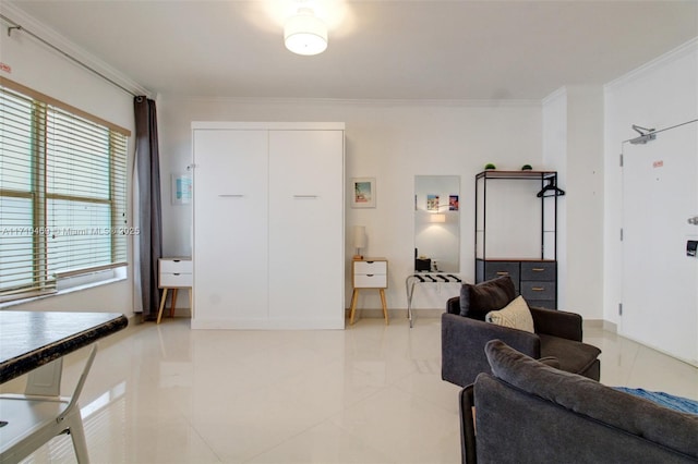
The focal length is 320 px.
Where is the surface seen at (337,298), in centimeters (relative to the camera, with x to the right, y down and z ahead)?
(-13, 77, 367)

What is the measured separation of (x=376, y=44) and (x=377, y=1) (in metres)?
0.52

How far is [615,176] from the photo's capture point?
352 centimetres

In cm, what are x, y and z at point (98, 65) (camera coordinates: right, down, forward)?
(-245, -163, 314)

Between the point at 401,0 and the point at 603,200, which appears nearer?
the point at 401,0

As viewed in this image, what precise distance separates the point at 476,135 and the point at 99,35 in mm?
4034

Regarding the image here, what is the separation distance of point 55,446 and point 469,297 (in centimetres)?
248

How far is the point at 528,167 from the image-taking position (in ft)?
12.8

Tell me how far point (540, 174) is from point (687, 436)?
380 cm

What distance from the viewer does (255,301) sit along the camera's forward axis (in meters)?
3.65

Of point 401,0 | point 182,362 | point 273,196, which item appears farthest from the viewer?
point 273,196

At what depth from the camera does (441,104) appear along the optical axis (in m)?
4.10

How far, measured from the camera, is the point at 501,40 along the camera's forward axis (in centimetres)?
275

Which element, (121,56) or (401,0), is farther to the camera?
(121,56)

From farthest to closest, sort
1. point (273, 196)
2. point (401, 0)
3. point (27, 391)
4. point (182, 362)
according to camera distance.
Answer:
1. point (273, 196)
2. point (182, 362)
3. point (401, 0)
4. point (27, 391)

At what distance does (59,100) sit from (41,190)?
2.65 ft

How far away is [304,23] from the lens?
219 centimetres

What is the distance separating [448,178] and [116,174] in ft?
12.7

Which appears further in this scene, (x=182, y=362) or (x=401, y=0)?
(x=182, y=362)

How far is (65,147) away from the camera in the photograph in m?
2.88

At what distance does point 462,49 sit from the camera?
2885 mm

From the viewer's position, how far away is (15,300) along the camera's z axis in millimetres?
2426

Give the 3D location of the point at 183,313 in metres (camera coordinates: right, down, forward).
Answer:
(-2.10, 1.03, 4.07)
